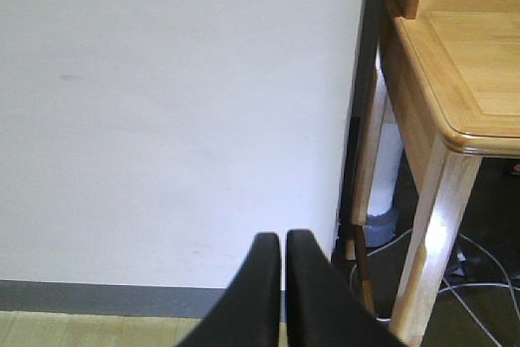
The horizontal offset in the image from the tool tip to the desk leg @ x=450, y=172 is 7.3 inches to the right.
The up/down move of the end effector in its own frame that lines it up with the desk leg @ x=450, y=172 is 6.1 inches down.
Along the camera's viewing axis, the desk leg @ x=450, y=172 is 20.9 inches out.
